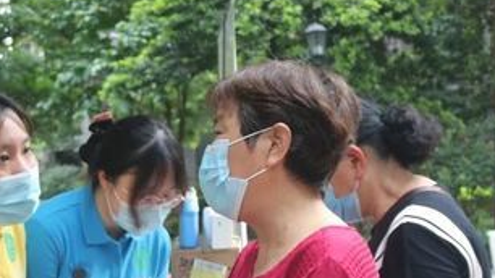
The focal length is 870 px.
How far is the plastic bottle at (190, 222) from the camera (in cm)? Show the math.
Endpoints: (190, 187), (188, 249)
True span: about 27.8 cm
Span in pixels = sqrt((190 - 188)^2 + (249 - 187)^2) = 62 px
Distance from the camera = focal length * true span / span in pixels = 870 * 27.8 / 62 = 390.1 cm
